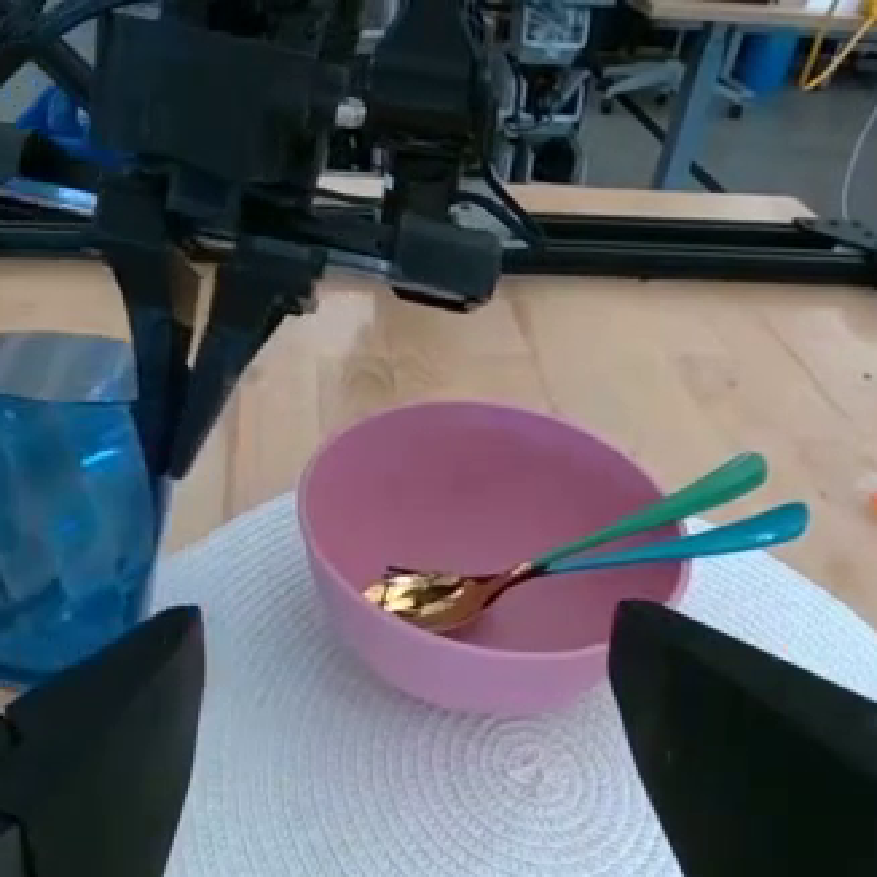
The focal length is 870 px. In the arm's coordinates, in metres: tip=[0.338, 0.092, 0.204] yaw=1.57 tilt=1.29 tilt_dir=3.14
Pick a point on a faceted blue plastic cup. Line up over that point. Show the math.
Faceted blue plastic cup: at (41, 505)
Where the gripper would land: below the image
Error right in the image ≈ -0.096 m
Error up in the image ≈ 0.133 m
Image right, in the arm's axes = (cos(yaw), sin(yaw)) = (cos(1.57), sin(1.57)) = (0.001, 1.000)
Image up, in the arm's axes = (-sin(yaw), cos(yaw)) = (-1.000, 0.001)
Move = error right × image right + error up × image up = -0.096 × (0.001, 1.000) + 0.133 × (-1.000, 0.001) = (-0.133, -0.096) m
Goal = tip + move = (0.338, 0.092) + (-0.133, -0.096) = (0.205, -0.004) m
Distance to move = √((-0.133)² + (-0.096)²) = 0.164 m
Lined up before moving (within 0.02 m)? 0.164 ≥ 0.02, so no
